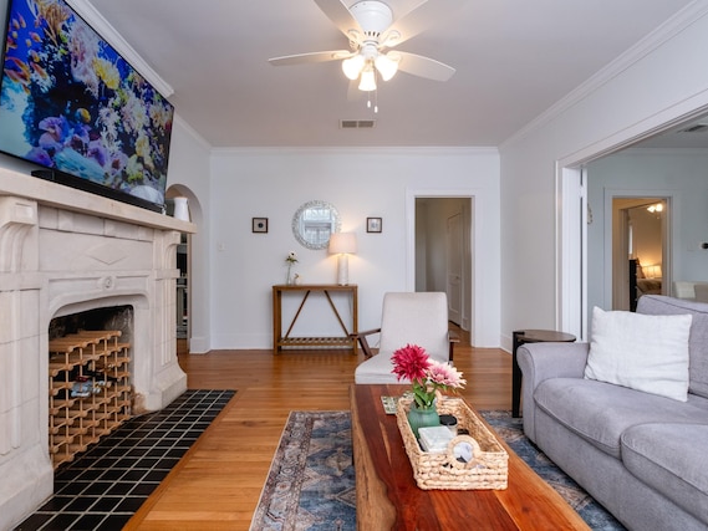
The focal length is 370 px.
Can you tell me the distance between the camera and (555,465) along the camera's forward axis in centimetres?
204

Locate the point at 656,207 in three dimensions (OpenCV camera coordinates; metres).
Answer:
(5.24, -1.02, 6.71)

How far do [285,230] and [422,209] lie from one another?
431cm

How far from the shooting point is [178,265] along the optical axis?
542cm

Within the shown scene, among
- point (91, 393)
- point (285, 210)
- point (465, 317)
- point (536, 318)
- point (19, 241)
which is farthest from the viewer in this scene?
point (465, 317)

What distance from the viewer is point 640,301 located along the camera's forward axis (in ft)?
7.53

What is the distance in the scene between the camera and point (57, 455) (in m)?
1.93

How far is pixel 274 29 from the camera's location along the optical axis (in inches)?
91.4

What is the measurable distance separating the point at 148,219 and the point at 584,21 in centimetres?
302

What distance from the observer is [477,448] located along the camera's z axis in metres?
1.16

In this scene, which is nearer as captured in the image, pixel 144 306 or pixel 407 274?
pixel 144 306

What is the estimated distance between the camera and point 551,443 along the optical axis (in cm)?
202

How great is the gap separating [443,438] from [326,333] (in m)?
3.58

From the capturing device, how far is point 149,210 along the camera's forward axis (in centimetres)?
257

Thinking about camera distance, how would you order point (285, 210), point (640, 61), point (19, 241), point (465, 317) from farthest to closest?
point (465, 317) → point (285, 210) → point (640, 61) → point (19, 241)

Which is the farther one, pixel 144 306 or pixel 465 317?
pixel 465 317

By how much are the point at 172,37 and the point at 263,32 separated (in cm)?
61

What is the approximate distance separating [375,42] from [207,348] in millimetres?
3955

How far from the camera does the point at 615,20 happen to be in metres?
2.33

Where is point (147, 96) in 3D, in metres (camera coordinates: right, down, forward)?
(-1.48, -1.21, 2.61)

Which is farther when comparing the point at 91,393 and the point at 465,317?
the point at 465,317

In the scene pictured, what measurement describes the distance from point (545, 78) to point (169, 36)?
2821 mm

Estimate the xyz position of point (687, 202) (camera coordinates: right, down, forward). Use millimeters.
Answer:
(4223, -806, 4926)
